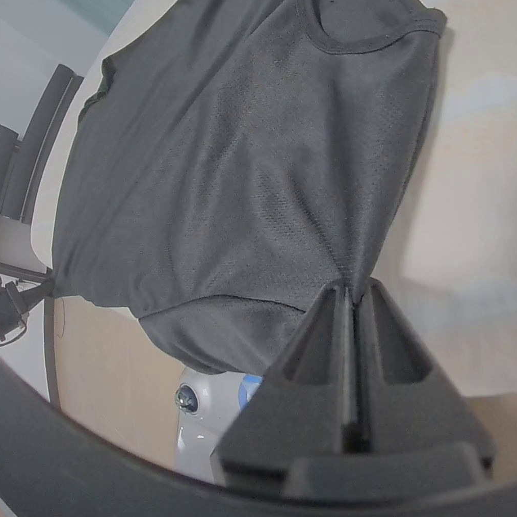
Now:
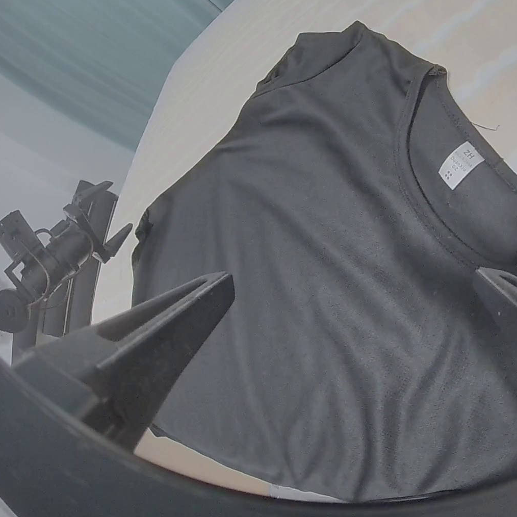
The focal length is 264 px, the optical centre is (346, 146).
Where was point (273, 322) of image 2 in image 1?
[159, 137]
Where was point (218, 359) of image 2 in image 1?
[110, 183]
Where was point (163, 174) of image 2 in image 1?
[128, 36]
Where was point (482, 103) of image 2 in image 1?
out of view
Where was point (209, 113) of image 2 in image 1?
out of view
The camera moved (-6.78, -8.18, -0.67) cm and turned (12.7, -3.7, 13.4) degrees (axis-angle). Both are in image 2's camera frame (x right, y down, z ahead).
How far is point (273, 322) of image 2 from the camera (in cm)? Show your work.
Match in image 1: (159, 137)
Lens distortion: too large to triangulate
Depth ≈ 19.3 cm
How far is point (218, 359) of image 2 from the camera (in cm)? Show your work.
Match in image 1: (110, 183)
Lens distortion: too large to triangulate
Depth ≈ 20.4 cm
